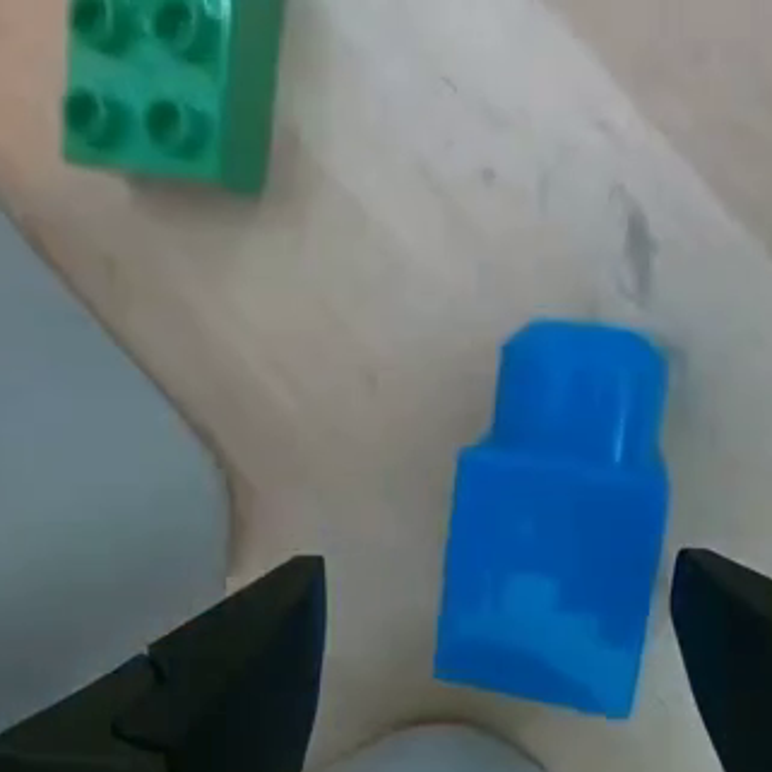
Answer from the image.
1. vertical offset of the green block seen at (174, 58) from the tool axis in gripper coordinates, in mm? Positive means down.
-71
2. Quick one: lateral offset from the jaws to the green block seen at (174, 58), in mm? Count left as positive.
+53
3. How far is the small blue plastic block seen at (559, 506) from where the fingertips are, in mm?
14
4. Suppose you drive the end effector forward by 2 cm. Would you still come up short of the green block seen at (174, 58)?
Yep.
